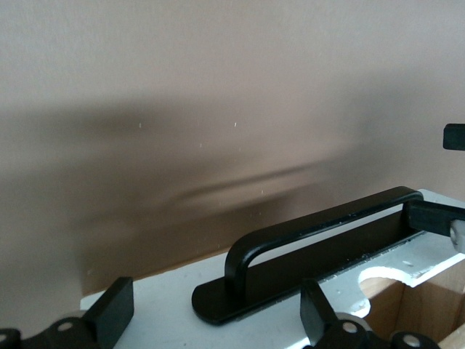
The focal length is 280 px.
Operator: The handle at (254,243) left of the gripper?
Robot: No.
